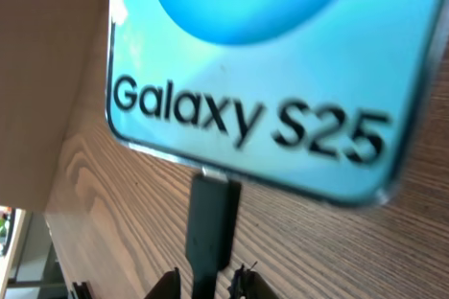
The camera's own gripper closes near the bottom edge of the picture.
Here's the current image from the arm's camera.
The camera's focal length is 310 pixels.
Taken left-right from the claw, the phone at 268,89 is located 1.1 cm to the right.
